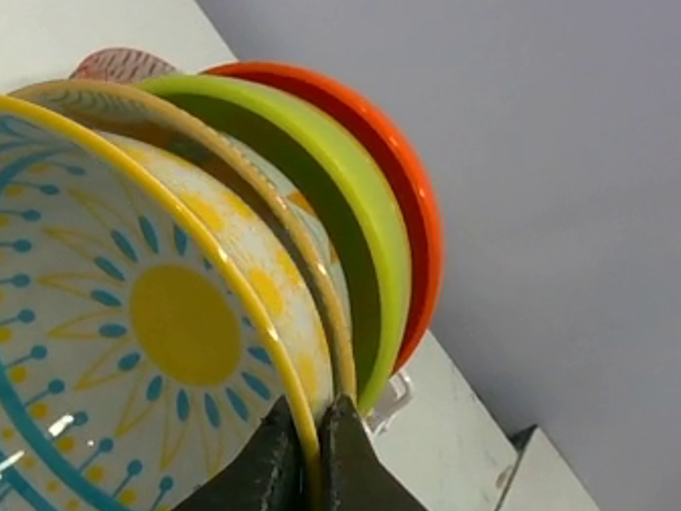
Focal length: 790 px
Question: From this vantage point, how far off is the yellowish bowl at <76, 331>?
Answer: About 19.3 centimetres.

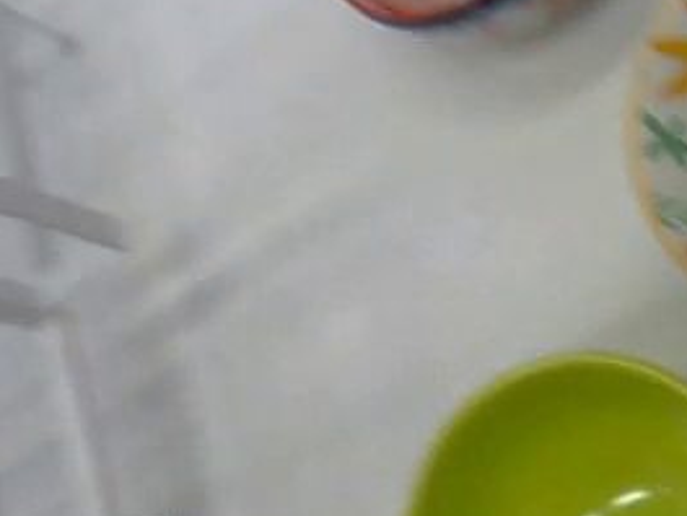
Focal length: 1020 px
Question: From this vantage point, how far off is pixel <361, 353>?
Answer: About 38.6 centimetres.

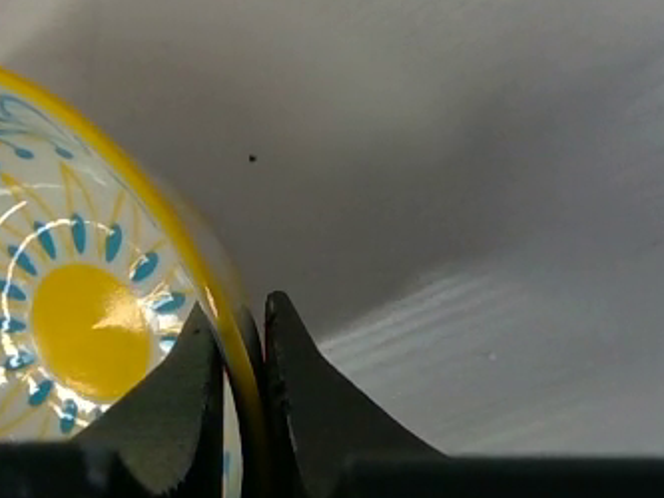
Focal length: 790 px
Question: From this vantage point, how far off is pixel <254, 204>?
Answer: About 16.5 centimetres.

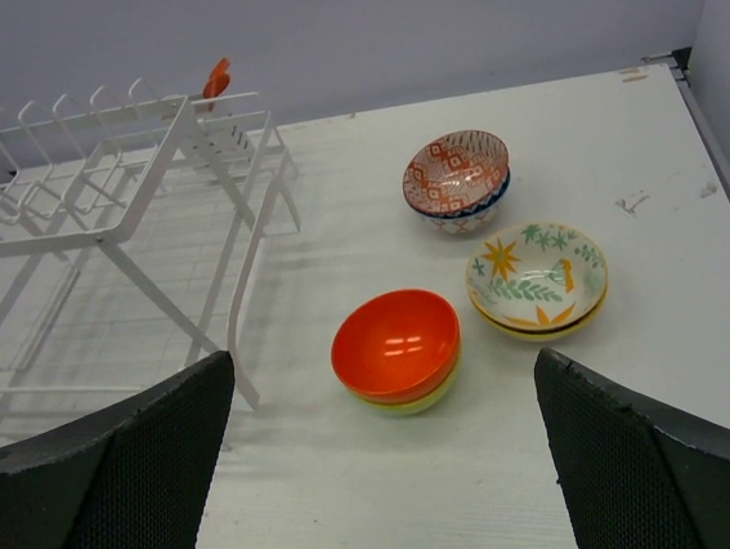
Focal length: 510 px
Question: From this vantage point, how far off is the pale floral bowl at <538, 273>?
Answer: About 48.9 centimetres.

